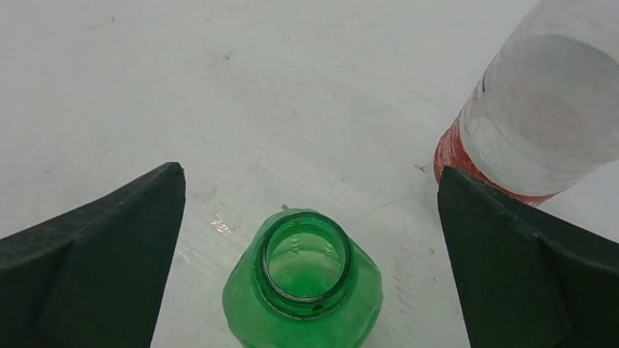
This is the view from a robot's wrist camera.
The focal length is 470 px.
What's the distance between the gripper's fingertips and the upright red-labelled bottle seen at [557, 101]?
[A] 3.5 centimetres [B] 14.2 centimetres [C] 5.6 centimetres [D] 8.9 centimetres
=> D
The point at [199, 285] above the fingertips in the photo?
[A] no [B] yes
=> A
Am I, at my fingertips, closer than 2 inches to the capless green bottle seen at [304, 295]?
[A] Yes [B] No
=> A
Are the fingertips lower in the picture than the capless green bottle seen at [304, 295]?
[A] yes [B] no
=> B
